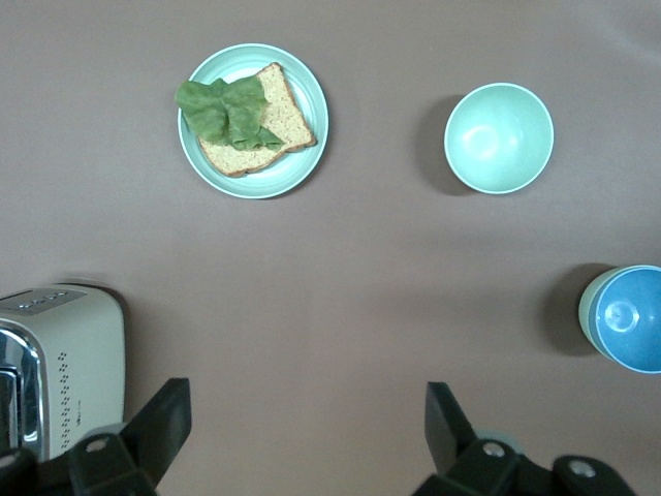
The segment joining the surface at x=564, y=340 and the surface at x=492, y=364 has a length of 4.3 in.
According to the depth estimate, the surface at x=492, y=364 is 23.0 in from the camera.
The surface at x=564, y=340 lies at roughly 22.8 in from the camera.
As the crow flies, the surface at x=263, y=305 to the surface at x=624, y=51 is 23.6 in.
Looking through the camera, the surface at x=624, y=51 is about 20.8 in away.
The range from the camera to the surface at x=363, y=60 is 21.1 in.
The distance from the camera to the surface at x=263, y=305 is 22.9 in.
